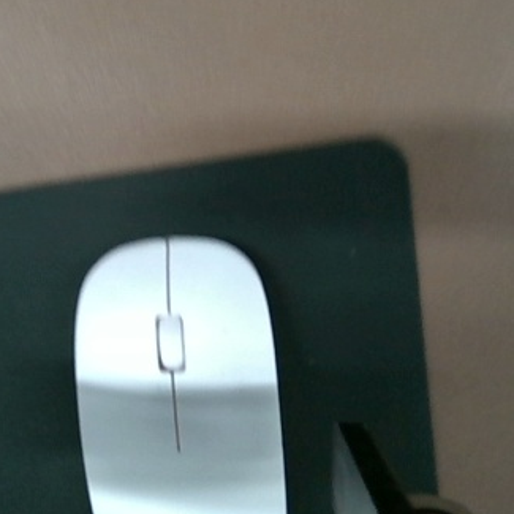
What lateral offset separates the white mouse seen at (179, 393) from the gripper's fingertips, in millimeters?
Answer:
right by 7 mm
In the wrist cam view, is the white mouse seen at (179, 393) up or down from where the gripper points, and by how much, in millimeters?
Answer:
up by 15 mm
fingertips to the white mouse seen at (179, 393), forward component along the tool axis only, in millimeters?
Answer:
8 mm
